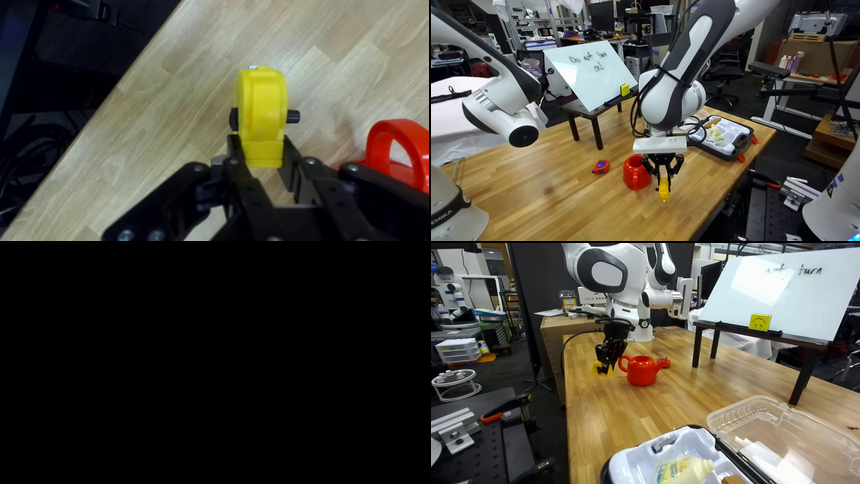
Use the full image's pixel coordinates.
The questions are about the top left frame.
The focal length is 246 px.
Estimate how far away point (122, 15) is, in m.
1.043
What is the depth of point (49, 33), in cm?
107.9
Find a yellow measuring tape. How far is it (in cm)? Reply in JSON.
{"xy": [263, 107], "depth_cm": 14.5}
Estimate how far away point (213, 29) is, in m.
0.233
